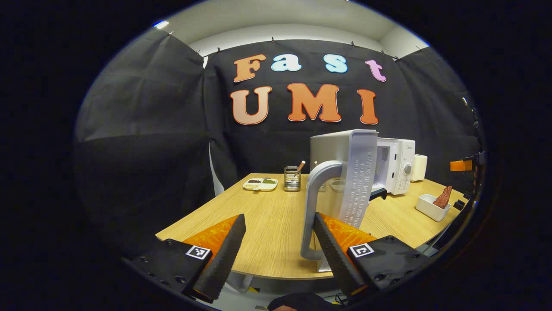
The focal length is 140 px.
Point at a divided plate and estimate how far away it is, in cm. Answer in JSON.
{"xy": [260, 184], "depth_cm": 67.2}
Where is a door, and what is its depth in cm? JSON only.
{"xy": [360, 176], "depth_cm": 11.7}
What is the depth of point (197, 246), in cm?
6.3
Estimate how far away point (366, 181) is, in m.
0.12
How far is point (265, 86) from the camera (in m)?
0.89
